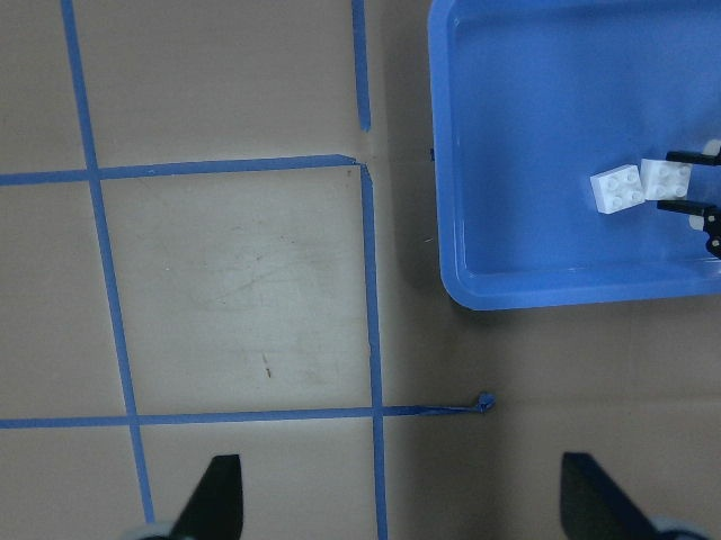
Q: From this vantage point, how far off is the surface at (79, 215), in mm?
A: 467 millimeters
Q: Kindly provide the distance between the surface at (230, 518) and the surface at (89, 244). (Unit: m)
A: 0.412 meters
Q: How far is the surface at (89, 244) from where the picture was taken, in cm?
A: 47.3 centimeters
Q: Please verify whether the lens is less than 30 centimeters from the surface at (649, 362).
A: no
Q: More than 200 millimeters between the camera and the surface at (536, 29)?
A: yes
